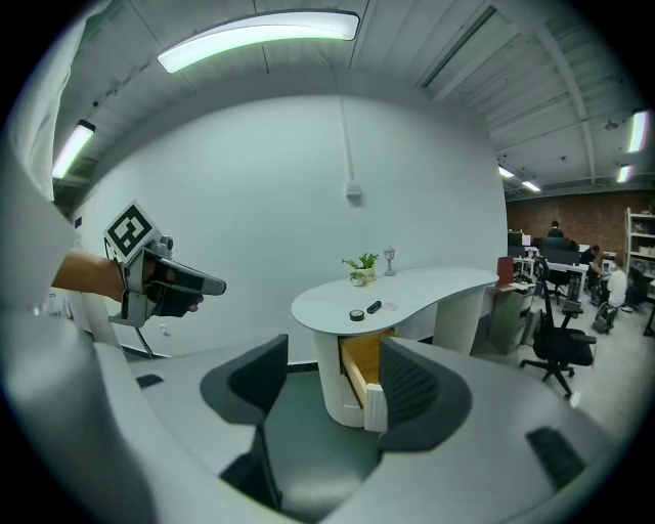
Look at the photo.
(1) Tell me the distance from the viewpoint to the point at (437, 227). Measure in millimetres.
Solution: 1112 mm
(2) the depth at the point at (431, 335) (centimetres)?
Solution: 123.3 cm
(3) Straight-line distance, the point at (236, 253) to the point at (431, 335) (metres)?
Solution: 1.771 m
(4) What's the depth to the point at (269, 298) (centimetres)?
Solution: 102.6 cm
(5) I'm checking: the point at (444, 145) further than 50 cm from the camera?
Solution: Yes
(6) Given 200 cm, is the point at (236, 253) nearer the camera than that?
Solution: Yes
